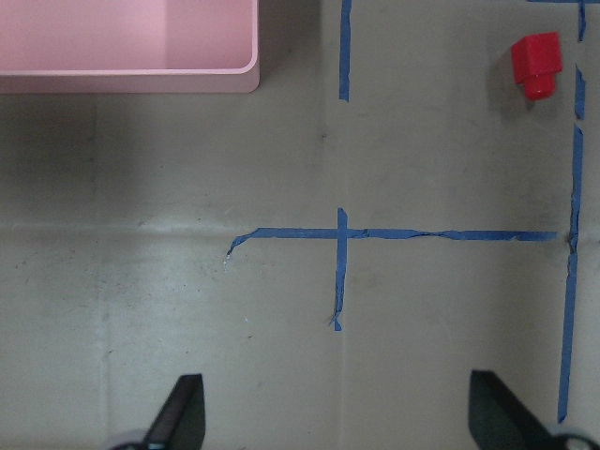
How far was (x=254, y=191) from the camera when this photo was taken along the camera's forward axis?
0.446m

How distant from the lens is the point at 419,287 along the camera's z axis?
45.2cm

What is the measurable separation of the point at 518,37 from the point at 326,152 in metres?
0.223

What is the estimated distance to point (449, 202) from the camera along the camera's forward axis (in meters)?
0.446

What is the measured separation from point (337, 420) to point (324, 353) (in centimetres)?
7.4

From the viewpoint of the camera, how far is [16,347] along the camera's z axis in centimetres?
45.9

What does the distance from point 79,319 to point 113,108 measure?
0.222 meters

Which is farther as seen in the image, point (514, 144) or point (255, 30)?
point (514, 144)

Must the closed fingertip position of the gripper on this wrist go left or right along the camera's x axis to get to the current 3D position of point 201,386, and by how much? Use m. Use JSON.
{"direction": "left", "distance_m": 0.045}

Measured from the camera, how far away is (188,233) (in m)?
0.449

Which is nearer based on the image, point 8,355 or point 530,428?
point 530,428

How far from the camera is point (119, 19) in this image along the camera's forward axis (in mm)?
431

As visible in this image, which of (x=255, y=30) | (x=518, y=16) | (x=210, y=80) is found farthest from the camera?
(x=518, y=16)

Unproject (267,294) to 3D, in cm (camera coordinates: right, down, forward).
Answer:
(-3.6, 7.3, 45.4)

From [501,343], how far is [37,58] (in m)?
0.556

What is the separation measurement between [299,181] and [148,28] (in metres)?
0.213

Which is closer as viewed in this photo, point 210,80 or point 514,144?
point 210,80

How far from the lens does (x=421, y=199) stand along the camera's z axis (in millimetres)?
446

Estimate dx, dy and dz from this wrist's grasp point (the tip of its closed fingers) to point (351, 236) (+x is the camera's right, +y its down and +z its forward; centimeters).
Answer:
(3.9, -4.6, 28.9)

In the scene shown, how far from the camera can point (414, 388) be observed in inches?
18.12

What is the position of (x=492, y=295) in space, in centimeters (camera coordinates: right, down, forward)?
(19.8, 7.3, 45.3)

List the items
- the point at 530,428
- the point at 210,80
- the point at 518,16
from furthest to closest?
the point at 518,16, the point at 210,80, the point at 530,428

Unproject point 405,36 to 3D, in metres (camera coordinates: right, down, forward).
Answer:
(0.103, -0.188, 0.434)

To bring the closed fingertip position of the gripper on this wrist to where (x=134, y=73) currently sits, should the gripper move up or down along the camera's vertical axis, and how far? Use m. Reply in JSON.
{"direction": "up", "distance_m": 0.177}

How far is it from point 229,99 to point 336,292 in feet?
0.736

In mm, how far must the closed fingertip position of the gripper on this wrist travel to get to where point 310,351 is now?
307

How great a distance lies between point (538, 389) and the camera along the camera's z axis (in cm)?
45.9
